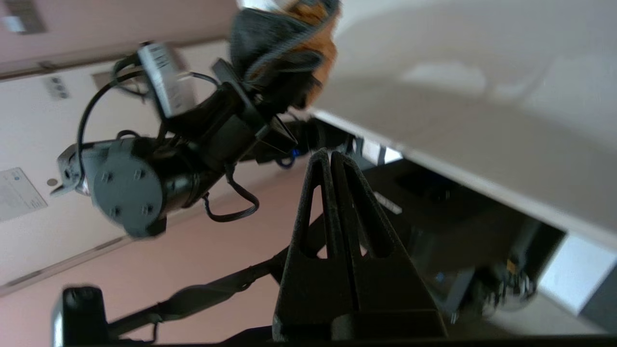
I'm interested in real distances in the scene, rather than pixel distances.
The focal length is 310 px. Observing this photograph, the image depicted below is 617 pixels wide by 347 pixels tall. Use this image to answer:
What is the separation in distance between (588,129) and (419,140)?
16.0cm

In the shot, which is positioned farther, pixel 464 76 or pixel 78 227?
pixel 78 227

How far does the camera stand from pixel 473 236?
14.06 inches

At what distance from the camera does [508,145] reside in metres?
0.330

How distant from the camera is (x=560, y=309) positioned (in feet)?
1.402

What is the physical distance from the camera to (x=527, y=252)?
1.463ft

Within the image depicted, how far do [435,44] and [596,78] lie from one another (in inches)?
7.09

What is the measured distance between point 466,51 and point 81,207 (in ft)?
6.070

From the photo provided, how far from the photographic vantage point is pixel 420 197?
0.360m

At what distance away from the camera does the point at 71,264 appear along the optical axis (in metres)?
1.680

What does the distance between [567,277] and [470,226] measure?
0.198 meters

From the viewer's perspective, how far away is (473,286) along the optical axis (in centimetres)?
49.6

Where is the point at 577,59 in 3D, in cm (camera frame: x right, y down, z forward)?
(24.8, -10.7, 28.3)

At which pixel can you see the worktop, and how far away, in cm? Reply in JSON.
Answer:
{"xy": [458, 120], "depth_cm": 38.3}

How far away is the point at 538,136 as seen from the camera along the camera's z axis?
1.059ft

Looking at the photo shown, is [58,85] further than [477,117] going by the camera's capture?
Yes

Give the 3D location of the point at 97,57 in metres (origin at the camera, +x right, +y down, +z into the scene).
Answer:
(-0.912, -0.508, 1.324)

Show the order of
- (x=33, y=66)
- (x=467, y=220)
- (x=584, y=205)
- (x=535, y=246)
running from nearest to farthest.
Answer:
1. (x=584, y=205)
2. (x=467, y=220)
3. (x=535, y=246)
4. (x=33, y=66)
